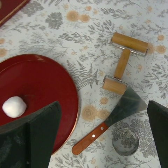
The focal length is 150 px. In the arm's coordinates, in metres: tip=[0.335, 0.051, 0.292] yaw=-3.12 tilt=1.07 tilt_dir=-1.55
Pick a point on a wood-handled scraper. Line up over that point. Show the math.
Wood-handled scraper: at (109, 120)
Where the gripper would land: (106, 111)
Gap right in the picture ≈ 0.007 m
Gap up in the picture ≈ -0.024 m
Picture right, in the arm's axes = (cos(yaw), sin(yaw)) = (cos(-3.12), sin(-3.12)) = (-1.000, -0.022)
Picture up, in the arm's axes = (-sin(yaw), cos(yaw)) = (0.022, -1.000)
Move = gap right × picture right + gap up × picture up = 0.007 × (-1.000, -0.022) + (-0.024) × (0.022, -1.000) = (-0.008, 0.024) m
Goal = tip + move = (0.335, 0.051) + (-0.008, 0.024) = (0.327, 0.075) m
Length of the move = √((-0.008)² + 0.024²) = 0.025 m
Lined up before the move (within 0.02 m)? 0.025 ≥ 0.02, so no
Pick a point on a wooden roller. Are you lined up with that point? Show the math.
Wooden roller: at (123, 63)
Where the gripper would land: (106, 111)
Gap right in the picture ≈ 0.049 m
Gap up in the picture ≈ 0.136 m
Picture right, in the arm's axes = (cos(yaw), sin(yaw)) = (cos(-3.12), sin(-3.12)) = (-1.000, -0.022)
Picture up, in the arm's axes = (-sin(yaw), cos(yaw)) = (0.022, -1.000)
Move = gap right × picture right + gap up × picture up = 0.049 × (-1.000, -0.022) + 0.136 × (0.022, -1.000) = (-0.046, -0.137) m
Goal = tip + move = (0.335, 0.051) + (-0.046, -0.137) = (0.289, -0.086) m
Length of the move = √((-0.046)² + (-0.137)²) = 0.145 m
Lined up (within 0.02 m)? 0.145 ≥ 0.02, so no
